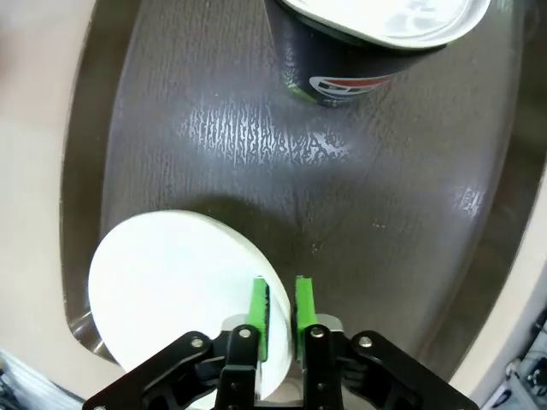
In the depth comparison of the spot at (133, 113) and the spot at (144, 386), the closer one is the spot at (144, 386).
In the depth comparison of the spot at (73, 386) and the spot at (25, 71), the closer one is the spot at (25, 71).
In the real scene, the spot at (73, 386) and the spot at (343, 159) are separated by 0.35 m, point to point.
